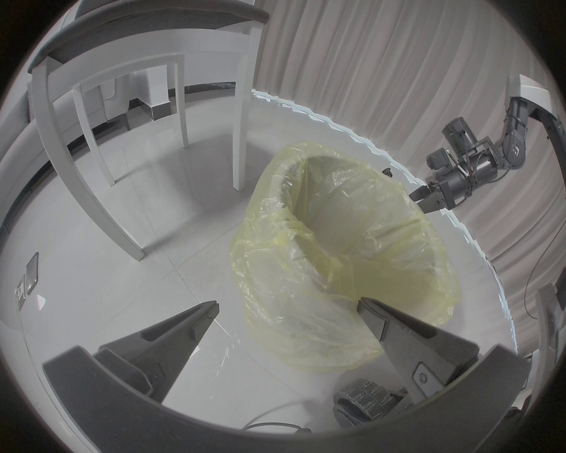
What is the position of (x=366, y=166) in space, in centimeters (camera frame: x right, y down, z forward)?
(13.1, -9.6, 21.2)

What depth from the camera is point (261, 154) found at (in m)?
0.611

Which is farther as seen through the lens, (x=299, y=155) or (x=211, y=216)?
(x=211, y=216)

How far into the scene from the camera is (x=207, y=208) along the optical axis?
0.397 m

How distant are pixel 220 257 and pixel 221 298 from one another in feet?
0.306

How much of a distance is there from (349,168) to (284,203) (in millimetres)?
145

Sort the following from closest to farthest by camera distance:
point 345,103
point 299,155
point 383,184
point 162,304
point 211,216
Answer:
point 299,155 → point 383,184 → point 162,304 → point 211,216 → point 345,103

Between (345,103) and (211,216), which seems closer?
(211,216)

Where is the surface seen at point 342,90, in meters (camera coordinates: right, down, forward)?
(0.494, -1.145, 0.967)

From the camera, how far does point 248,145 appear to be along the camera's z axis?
63.5 centimetres

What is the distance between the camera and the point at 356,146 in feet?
3.251

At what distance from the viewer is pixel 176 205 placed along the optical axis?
378 millimetres

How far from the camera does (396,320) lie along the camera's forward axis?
0.055 metres

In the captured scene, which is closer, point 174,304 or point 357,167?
point 357,167

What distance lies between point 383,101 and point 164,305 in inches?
64.08

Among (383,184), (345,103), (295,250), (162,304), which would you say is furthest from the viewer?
(345,103)

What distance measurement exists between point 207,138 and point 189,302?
69.6 centimetres

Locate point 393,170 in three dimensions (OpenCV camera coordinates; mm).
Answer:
(807, -413, 935)

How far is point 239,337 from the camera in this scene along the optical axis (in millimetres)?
246

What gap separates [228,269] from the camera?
31.9 centimetres

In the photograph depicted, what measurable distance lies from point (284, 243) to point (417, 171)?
142.5cm

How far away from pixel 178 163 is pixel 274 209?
0.570 metres

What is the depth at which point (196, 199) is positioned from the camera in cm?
40.6
